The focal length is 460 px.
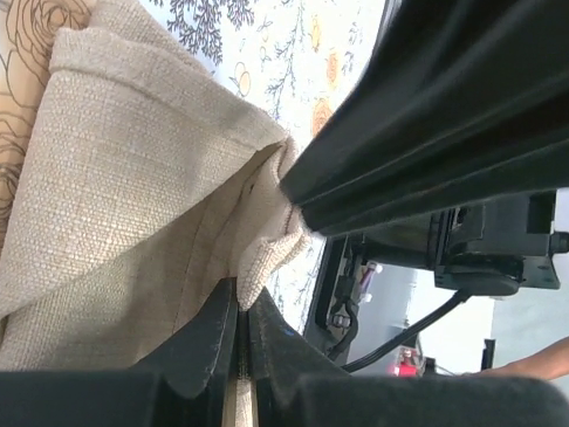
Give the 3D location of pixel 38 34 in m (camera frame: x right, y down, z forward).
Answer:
(-0.059, -0.043, 0.106)

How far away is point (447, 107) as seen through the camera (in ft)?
0.240

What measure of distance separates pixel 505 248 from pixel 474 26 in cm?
27.0

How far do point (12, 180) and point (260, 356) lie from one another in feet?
0.233

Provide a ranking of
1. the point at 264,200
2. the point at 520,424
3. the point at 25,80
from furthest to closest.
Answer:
the point at 264,200 → the point at 25,80 → the point at 520,424

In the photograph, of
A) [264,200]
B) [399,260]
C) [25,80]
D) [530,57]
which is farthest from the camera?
[399,260]

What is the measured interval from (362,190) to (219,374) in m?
0.045

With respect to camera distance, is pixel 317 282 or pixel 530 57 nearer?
pixel 530 57

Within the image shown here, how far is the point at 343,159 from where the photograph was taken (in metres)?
0.086

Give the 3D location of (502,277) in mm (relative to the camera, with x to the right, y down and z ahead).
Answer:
(148, 44, 320)

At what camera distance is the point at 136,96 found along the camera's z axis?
10.9 centimetres

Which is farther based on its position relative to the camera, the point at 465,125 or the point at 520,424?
the point at 465,125

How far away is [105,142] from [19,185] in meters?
0.022

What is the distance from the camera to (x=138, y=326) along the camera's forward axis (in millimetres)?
136

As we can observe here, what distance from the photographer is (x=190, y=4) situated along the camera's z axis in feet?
0.526

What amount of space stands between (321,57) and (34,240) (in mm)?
225

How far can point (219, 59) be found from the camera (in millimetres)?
181

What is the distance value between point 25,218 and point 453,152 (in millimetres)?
90

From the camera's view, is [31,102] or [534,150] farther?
[31,102]

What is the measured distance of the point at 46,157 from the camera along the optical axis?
101 millimetres

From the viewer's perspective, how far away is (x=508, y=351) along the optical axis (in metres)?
2.228

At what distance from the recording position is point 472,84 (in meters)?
0.070

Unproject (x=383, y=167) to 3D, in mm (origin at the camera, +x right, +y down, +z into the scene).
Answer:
(18, -8, 86)
